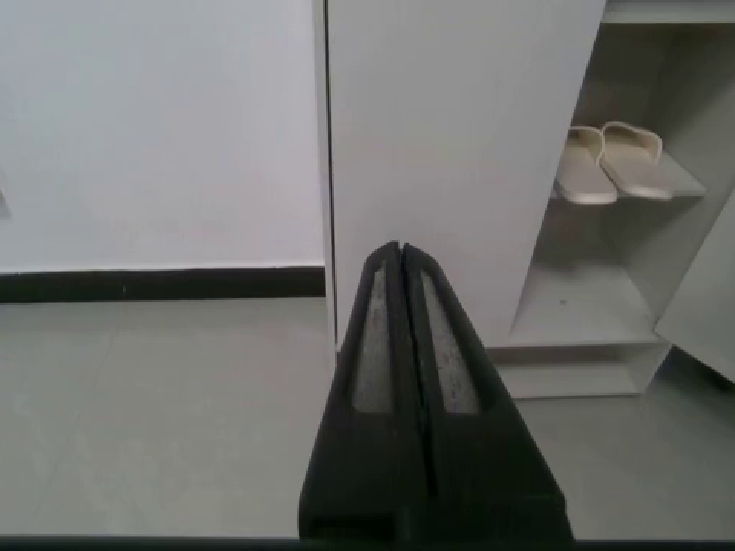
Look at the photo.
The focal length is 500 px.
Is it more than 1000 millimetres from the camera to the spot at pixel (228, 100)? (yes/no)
No.
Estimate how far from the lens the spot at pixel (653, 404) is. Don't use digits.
Eight hundred millimetres.
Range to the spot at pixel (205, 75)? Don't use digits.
Six hundred seventy-two millimetres.
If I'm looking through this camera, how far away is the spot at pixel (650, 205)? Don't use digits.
Seven hundred twenty millimetres.
